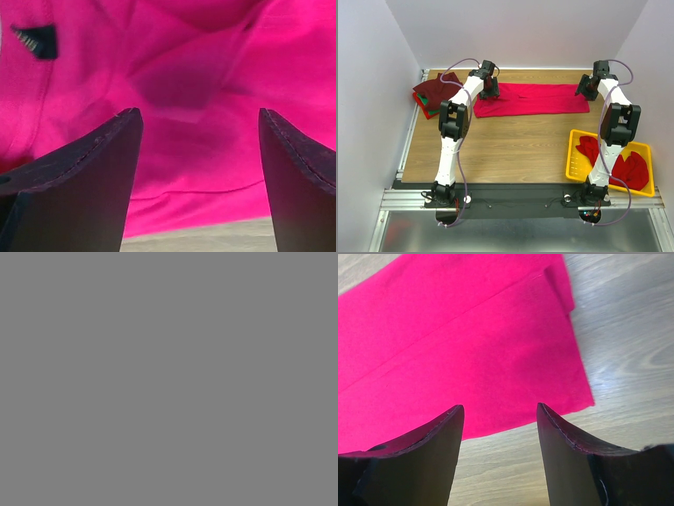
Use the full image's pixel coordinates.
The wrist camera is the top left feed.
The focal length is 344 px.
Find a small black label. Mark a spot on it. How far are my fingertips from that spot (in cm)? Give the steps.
Where the fingertips would meet: pixel (199, 115), depth ~ 14.9 cm
Small black label: pixel (36, 41), depth ~ 16.0 cm
Ahead = object depth - fingertip depth = 16.0 - 14.9 = 1.1 cm
Right of the fingertips ~ -7.7 cm
Down from the fingertips ~ -3.3 cm
Distance = sqrt(ahead**2 + right**2 + down**2) = sqrt(1.1**2 + (-7.7)**2 + (-3.3)**2) = 8.4 cm
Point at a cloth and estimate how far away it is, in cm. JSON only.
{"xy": [219, 3], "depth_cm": 16.8}
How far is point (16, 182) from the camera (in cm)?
7.2
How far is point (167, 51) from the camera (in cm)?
16.9
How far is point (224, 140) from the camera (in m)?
0.188
